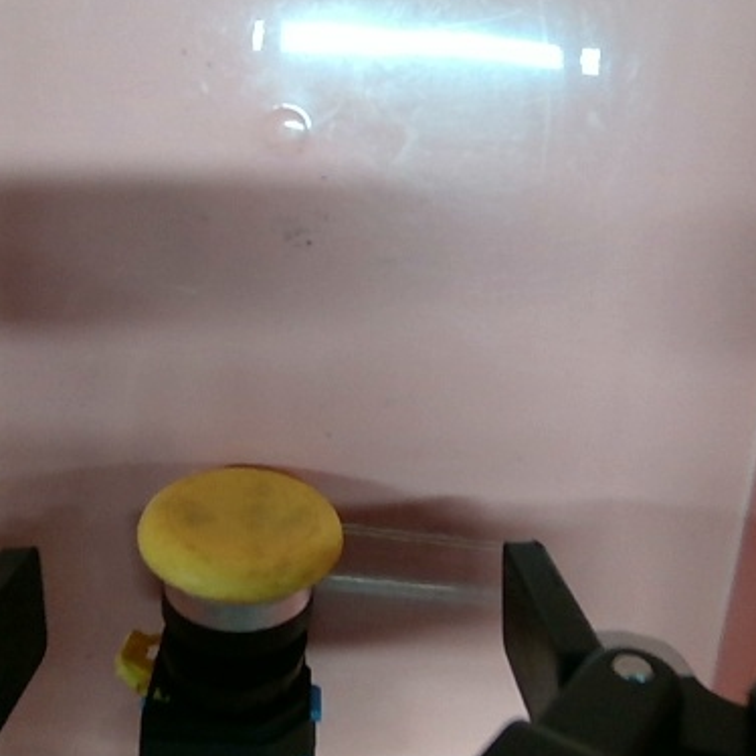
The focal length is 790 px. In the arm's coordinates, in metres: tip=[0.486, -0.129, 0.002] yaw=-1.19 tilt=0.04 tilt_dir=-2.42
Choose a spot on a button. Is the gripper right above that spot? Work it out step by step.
Button: at (237, 591)
Going straight down, the gripper lands at: (275, 564)
Offset right in the image ≈ -0.006 m
Offset up in the image ≈ 0.007 m (measured parallel to the ground, though from here the point appears below the landing spot)
Image right, in the arm's axes = (cos(yaw), sin(yaw)) = (cos(-1.19), sin(-1.19)) = (0.372, -0.928)
Image up, in the arm's axes = (-sin(yaw), cos(yaw)) = (0.928, 0.372)
Move = offset right × image right + offset up × image up = -0.006 × (0.372, -0.928) + 0.007 × (0.928, 0.372) = (0.004, 0.008) m
Goal = tip + move = (0.486, -0.129) + (0.004, 0.008) = (0.490, -0.121) m
Distance to move = √(0.004² + 0.008²) = 0.009 m
Lined up (within 0.02 m)? 0.009 < 0.02, so yes
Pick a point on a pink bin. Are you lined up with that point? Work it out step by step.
Pink bin: at (322, 197)
Going straight down, the gripper lands at: (275, 564)
Offset right in the image ≈ 0.011 m
Offset up in the image ≈ 0.075 m
Image right, in the arm's axes = (cos(yaw), sin(yaw)) = (cos(-1.19), sin(-1.19)) = (0.372, -0.928)
Image up, in the arm's axes = (-sin(yaw), cos(yaw)) = (0.928, 0.372)
Move = offset right × image right + offset up × image up = 0.011 × (0.372, -0.928) + 0.075 × (0.928, 0.372) = (0.074, 0.018) m
Goal = tip + move = (0.486, -0.129) + (0.074, 0.018) = (0.560, -0.111) m
Distance to move = √(0.074² + 0.018²) = 0.076 m
Lined up (within 0.02 m)? 0.076 ≥ 0.02, so no
